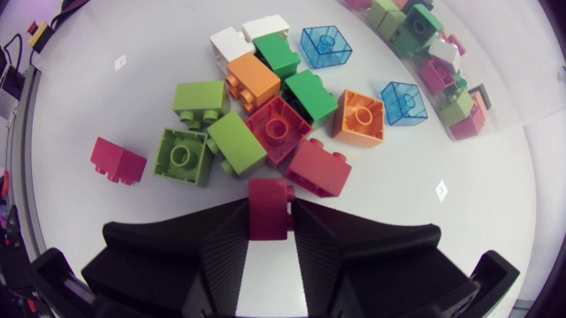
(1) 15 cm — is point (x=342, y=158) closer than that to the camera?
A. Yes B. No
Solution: A. Yes
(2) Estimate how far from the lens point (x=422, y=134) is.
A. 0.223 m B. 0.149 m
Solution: B. 0.149 m
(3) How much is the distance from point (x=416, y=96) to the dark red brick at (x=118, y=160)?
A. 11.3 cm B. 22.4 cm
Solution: B. 22.4 cm
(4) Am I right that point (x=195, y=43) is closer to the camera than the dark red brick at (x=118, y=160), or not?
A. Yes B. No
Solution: B. No
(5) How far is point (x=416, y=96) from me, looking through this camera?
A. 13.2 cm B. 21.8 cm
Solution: A. 13.2 cm
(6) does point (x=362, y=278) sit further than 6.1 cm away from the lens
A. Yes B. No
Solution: B. No
